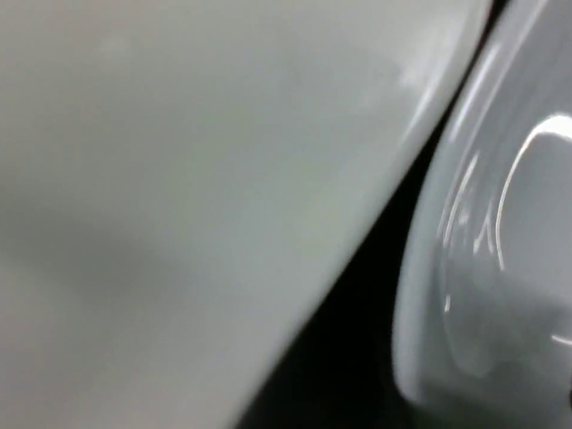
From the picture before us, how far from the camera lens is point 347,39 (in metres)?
0.105

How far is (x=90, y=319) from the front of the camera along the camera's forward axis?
10.5 centimetres

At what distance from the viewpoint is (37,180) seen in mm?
97

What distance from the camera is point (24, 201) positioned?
9.7cm

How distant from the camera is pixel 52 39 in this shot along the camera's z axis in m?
0.093

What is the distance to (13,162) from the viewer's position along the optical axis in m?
0.095

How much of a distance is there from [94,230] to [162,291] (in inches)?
0.70

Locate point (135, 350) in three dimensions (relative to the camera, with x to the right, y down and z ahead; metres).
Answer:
(-0.030, 0.028, 0.109)

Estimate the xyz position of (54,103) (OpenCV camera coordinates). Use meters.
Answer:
(-0.040, -0.019, 0.095)

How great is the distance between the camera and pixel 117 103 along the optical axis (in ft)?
0.320

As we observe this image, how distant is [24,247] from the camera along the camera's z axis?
99 millimetres

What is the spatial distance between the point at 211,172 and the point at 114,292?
3.0cm

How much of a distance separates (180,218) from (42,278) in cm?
2.8

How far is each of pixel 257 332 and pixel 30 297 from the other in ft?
0.148

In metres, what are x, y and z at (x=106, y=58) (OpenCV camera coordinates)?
(-0.031, -0.027, 0.096)

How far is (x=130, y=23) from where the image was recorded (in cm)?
9.5

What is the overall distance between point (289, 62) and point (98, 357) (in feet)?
0.226
